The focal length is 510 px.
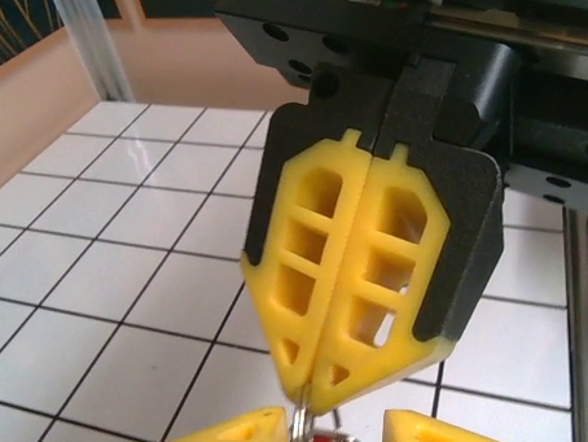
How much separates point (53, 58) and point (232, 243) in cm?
47.6

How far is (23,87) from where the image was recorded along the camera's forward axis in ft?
2.520

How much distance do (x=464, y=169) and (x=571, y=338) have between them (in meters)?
0.386

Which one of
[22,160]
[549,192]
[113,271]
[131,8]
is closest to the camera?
[549,192]

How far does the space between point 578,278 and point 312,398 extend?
41.8 centimetres

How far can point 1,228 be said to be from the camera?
638 millimetres

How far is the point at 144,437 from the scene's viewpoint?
0.402m

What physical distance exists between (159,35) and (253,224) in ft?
2.582

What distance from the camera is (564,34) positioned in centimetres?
9.6

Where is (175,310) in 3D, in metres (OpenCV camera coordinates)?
(-0.114, 0.087, 0.498)

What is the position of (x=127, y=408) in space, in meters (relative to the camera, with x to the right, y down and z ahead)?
(-0.137, 0.156, 0.424)

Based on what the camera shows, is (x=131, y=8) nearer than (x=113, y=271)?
No

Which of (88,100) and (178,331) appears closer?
(178,331)

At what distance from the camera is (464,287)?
0.327 ft

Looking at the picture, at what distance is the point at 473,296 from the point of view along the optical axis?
0.362ft

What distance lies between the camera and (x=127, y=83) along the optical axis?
909 millimetres

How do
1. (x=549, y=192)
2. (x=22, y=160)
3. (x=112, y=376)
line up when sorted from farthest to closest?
(x=22, y=160), (x=112, y=376), (x=549, y=192)

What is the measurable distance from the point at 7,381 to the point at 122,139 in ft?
1.300

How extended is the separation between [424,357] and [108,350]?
0.429 m

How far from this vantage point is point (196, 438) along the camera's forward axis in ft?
0.255

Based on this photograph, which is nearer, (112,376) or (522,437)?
(522,437)

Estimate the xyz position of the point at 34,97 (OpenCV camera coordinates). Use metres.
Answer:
(-0.381, -0.180, 0.785)

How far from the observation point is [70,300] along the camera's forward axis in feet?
1.741
